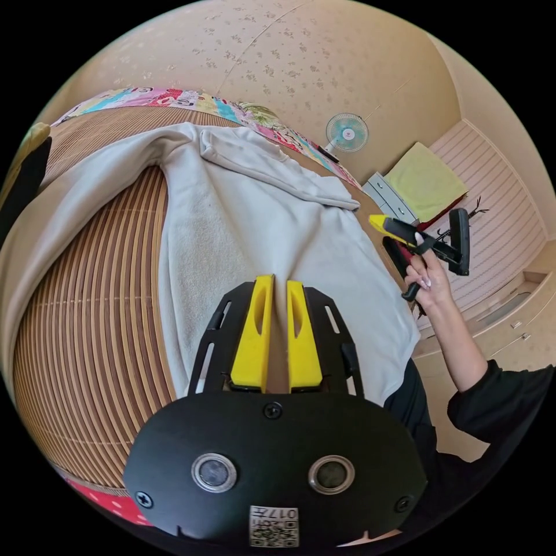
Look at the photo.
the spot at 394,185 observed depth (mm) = 1646
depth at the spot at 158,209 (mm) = 134
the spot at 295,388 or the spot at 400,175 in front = spot at 295,388
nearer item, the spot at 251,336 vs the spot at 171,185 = spot at 251,336
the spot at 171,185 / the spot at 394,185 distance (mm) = 2550
